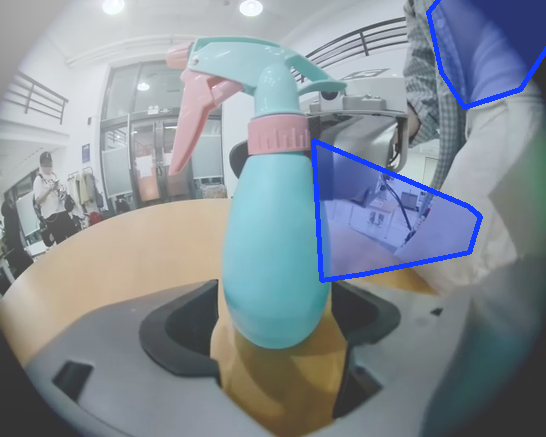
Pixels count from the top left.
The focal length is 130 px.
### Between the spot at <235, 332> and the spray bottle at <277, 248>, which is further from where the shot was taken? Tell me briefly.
The spot at <235, 332> is further.

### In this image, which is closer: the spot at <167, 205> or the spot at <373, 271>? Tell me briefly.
the spot at <373, 271>

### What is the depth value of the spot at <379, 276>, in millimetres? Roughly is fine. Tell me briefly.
139 mm.

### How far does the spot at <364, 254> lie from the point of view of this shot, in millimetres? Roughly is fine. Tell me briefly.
Maybe 188 mm.

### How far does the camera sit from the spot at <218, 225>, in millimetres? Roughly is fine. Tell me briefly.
Estimated at 282 mm.

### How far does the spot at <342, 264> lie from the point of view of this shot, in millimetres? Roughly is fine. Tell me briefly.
It's roughly 167 mm from the lens.

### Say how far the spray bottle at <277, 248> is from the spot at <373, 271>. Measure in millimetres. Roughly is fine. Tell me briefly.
Best guess: 180 mm.

